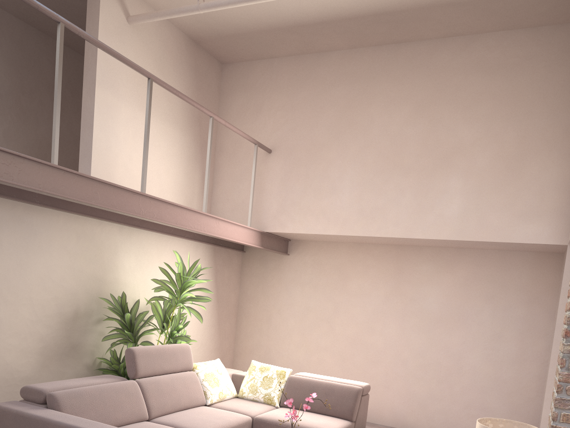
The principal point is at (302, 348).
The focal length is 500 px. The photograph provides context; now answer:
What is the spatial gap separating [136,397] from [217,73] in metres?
4.37

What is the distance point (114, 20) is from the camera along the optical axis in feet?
15.6

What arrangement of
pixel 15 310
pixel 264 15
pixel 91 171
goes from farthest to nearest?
1. pixel 264 15
2. pixel 91 171
3. pixel 15 310

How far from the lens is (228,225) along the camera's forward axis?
215 inches

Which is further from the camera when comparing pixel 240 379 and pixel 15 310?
pixel 240 379

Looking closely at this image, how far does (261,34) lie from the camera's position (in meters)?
5.46

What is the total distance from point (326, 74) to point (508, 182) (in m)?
2.41

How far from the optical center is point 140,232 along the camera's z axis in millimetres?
5275

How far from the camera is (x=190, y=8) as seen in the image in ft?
15.0

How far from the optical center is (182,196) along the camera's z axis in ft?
19.5

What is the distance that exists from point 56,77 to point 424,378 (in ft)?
15.4

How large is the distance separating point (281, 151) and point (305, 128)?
0.38 metres

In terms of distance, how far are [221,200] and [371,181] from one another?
1.97 m

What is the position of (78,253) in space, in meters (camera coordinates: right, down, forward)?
(-2.04, -0.87, 4.61)

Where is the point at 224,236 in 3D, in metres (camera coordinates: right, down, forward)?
(-0.84, -1.21, 5.42)

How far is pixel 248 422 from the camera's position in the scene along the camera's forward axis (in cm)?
453

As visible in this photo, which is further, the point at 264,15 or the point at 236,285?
the point at 236,285

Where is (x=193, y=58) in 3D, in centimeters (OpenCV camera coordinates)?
(-125, -333, 579)

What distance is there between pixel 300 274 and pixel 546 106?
3.31 metres

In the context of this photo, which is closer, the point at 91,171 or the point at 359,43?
the point at 91,171

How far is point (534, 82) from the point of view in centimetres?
483

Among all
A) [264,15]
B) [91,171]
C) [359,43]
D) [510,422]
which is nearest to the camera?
[510,422]

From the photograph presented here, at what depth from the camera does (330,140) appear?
5.73 m
